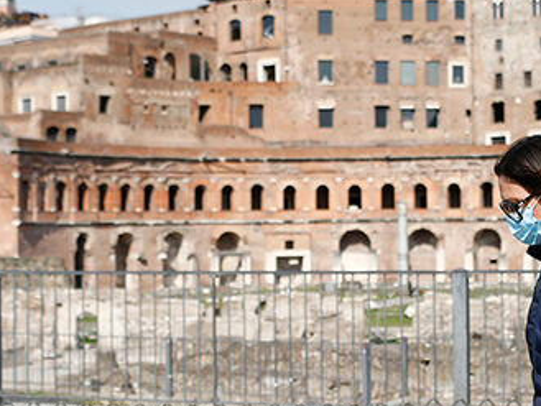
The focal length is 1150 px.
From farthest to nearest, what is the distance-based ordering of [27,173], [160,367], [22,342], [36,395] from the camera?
[27,173] > [22,342] > [160,367] > [36,395]

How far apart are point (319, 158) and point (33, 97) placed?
1301cm

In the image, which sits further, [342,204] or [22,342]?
[342,204]

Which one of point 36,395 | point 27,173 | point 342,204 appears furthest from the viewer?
point 342,204

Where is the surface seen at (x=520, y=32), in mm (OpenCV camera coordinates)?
(11602, -7950, 52624)

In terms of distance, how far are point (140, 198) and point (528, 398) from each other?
3286 centimetres

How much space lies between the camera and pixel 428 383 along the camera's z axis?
20.9m

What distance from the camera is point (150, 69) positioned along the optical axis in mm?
54025

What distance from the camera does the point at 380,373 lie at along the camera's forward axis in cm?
2063

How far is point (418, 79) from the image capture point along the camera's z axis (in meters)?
53.7

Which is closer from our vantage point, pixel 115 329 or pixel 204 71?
pixel 115 329

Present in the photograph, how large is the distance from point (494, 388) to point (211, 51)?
38.5 m

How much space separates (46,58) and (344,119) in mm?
14305

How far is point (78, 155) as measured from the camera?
45.9 meters

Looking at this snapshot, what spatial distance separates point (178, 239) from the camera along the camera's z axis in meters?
50.1

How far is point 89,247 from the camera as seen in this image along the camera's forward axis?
152 ft

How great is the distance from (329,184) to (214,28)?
1081 centimetres

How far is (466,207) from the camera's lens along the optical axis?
5037 centimetres

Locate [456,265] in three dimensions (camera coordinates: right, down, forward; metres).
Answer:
(8.23, 2.77, 50.45)

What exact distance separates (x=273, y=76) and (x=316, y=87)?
2268mm

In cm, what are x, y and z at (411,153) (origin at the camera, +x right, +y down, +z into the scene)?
(629, -220, 5079)

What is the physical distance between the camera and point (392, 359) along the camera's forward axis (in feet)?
65.7

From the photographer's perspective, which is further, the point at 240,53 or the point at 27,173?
the point at 240,53
